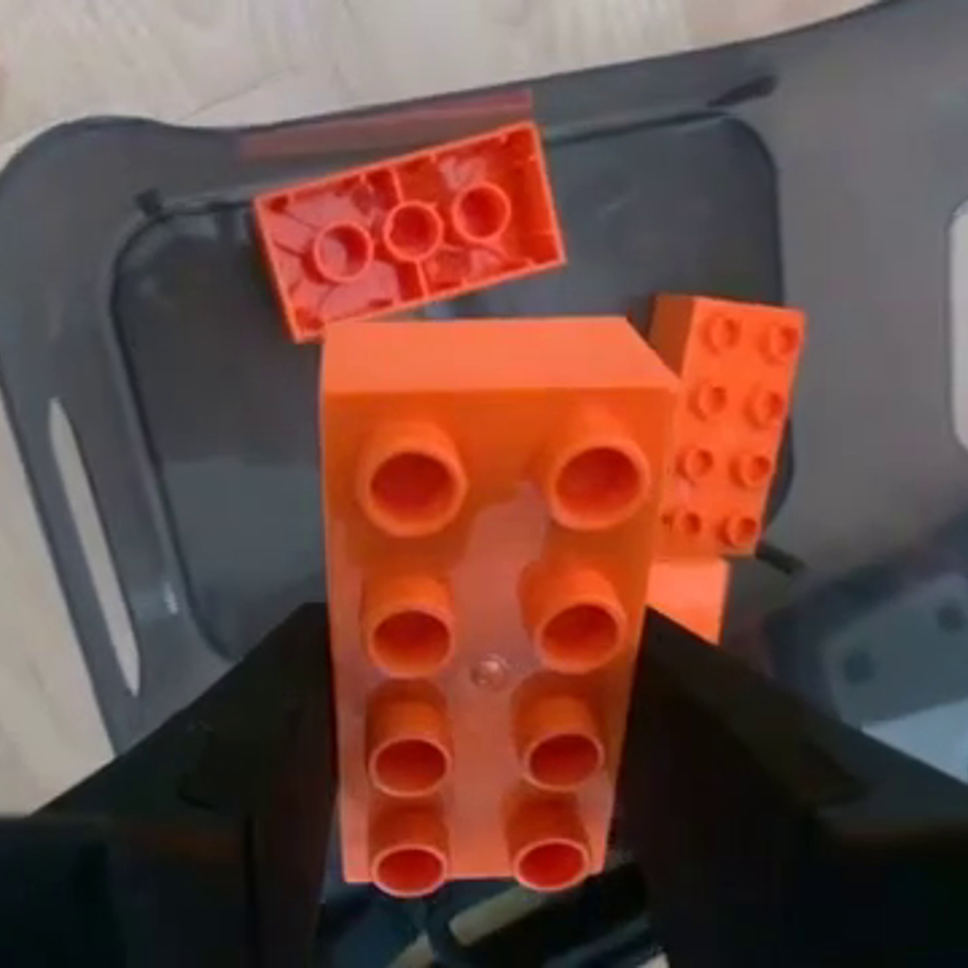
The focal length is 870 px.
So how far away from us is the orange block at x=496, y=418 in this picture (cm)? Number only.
7
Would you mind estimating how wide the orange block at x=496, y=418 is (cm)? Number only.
3
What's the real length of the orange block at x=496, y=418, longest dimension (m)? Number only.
0.06
